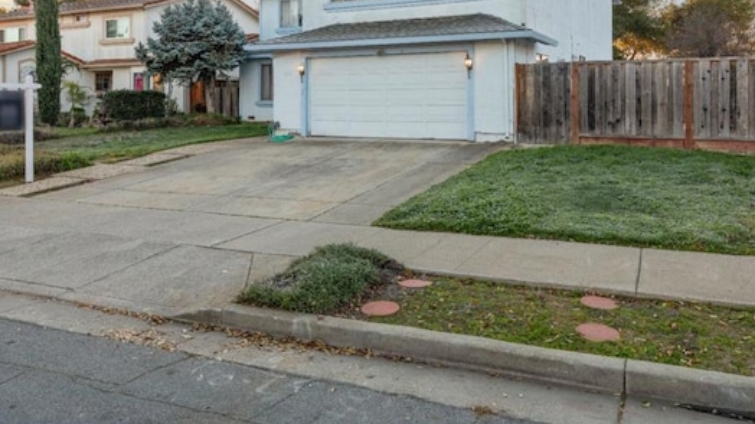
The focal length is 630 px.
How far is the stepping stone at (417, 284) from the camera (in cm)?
573.4
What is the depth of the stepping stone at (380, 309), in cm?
503.1
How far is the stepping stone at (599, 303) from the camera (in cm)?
508.6
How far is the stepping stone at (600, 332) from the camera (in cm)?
444.5
